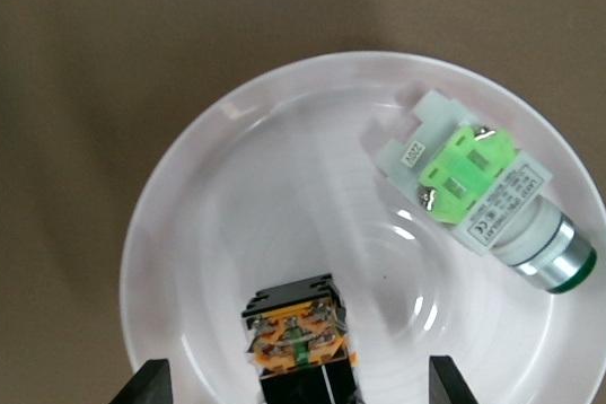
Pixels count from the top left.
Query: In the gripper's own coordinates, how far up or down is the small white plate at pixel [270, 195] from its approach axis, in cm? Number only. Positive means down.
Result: -6.2
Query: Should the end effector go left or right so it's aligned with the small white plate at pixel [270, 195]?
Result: left
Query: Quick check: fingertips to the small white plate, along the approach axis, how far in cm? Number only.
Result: 1.6
